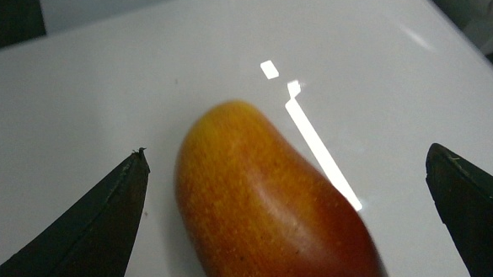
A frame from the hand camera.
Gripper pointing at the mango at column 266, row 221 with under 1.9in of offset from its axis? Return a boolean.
true

